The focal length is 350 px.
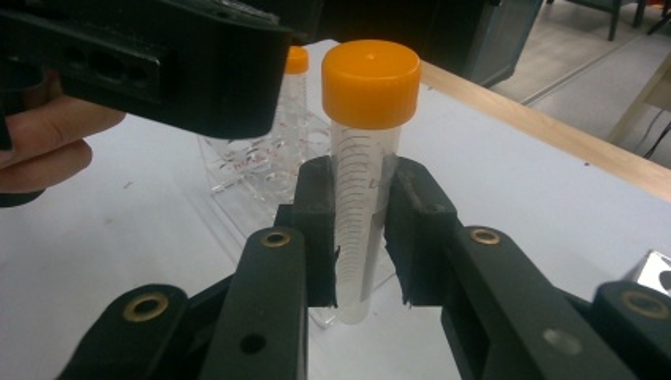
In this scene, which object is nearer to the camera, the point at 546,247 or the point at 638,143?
the point at 546,247

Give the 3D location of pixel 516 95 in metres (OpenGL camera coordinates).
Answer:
(1.030, 0.534, -1.942)

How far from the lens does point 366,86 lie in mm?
61

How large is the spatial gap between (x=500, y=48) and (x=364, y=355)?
5.859 feet

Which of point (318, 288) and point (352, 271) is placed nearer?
point (318, 288)

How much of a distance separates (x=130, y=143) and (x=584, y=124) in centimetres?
208.4

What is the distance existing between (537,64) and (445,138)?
7.920ft

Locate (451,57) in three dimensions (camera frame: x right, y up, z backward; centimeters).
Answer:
(48.2, 54.6, -141.7)

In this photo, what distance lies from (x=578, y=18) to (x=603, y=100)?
65.33 inches

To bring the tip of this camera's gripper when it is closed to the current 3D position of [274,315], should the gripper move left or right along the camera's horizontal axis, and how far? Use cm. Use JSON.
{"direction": "left", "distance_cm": 1.8}

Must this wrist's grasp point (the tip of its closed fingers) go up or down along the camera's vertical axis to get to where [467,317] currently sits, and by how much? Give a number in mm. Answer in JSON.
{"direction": "down", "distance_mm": 19}

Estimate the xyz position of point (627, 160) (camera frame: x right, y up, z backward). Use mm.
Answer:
(337, 34, -393)

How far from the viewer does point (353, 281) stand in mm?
110

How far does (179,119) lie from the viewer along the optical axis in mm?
64

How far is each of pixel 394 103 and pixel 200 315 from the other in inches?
2.07

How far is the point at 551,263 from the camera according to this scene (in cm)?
25.9

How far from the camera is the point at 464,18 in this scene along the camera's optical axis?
131.1 centimetres

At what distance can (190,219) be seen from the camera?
0.27 meters

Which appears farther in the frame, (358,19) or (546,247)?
(358,19)

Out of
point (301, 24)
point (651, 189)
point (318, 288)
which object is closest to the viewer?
point (318, 288)

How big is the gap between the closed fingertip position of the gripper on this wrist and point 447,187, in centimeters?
22.2

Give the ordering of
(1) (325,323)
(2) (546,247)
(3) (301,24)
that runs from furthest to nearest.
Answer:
(2) (546,247), (1) (325,323), (3) (301,24)

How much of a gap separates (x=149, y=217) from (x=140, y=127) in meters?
0.14

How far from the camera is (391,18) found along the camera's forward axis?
51.85 inches

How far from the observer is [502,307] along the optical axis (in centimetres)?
5.2

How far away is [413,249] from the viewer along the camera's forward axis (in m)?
0.07

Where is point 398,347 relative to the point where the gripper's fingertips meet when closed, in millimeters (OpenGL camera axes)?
(29, -90, -97)
